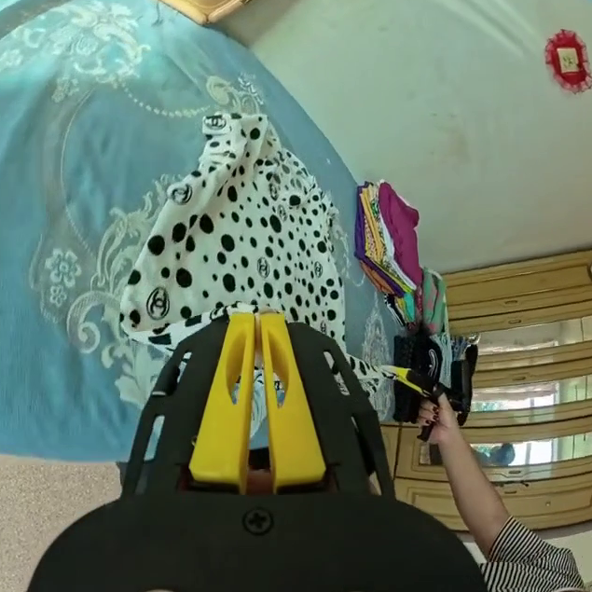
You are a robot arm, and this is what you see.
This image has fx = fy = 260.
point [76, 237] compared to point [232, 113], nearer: point [76, 237]
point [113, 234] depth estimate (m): 0.250
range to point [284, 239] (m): 0.537
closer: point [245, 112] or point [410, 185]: point [245, 112]
